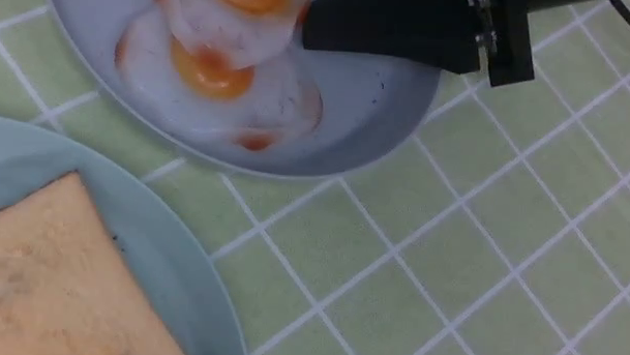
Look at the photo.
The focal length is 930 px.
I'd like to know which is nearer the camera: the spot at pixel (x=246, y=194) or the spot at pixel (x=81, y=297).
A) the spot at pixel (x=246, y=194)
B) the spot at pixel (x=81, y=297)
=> B)
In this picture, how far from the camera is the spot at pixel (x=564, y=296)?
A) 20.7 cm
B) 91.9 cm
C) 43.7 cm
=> C)
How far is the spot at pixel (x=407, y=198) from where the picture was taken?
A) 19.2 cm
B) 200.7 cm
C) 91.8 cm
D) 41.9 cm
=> D)
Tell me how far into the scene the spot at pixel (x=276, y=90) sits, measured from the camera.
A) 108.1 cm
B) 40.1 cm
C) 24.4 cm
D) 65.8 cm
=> B)
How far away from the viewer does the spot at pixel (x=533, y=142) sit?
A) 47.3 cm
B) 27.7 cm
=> A)
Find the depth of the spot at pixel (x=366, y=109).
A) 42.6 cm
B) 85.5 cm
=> A)
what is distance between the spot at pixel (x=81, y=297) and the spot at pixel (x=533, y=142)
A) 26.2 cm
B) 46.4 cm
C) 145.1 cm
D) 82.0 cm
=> A)
